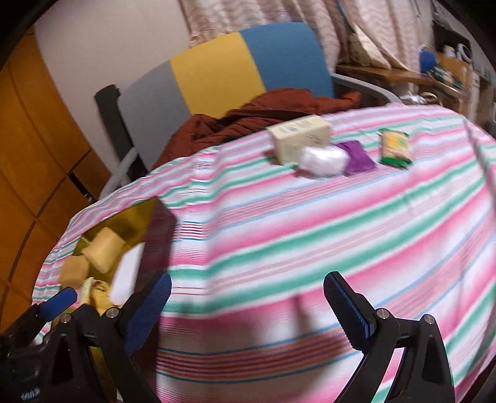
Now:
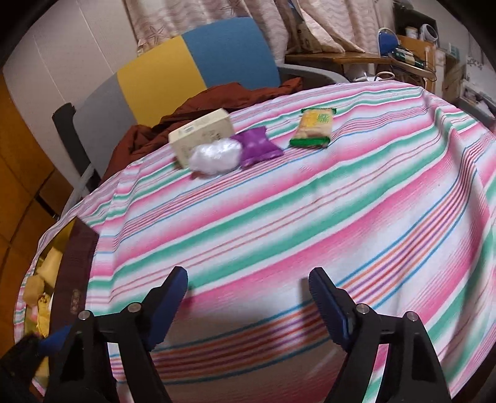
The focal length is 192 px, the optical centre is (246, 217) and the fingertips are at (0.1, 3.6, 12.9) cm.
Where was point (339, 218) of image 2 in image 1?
[425, 228]
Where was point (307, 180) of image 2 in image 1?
[401, 194]
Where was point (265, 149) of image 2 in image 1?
[364, 161]
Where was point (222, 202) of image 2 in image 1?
[342, 202]
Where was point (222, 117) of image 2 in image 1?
[324, 124]
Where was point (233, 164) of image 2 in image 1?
[339, 170]
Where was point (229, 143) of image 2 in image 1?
[337, 150]
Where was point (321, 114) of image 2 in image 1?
[399, 138]
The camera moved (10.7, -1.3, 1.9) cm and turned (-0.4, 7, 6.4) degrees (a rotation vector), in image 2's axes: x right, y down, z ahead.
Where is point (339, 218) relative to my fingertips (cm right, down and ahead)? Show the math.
Same point in image 1: (425, 228)
Lens distortion: too large to triangulate
Estimated depth: about 15.0 cm
Right of the camera: about 7.9 cm
Down from the camera: about 0.1 cm
Offset = (right, down, depth) - fingertips = (7.9, 0.1, 15.0) - (0.1, 3.6, 12.9) = (7.8, -3.5, 2.1) cm
Between the fingers? no
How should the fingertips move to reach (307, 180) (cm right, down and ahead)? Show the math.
Same point in image 1: (401, 194)
Lens distortion: too large to triangulate
Estimated depth: about 19.0 cm
Right of the camera: about 6.3 cm
Down from the camera: about -3.9 cm
Offset = (right, down, depth) - fingertips = (6.3, -3.9, 19.0) - (0.1, 3.6, 12.9) = (6.2, -7.5, 6.1) cm
Between the fingers? no
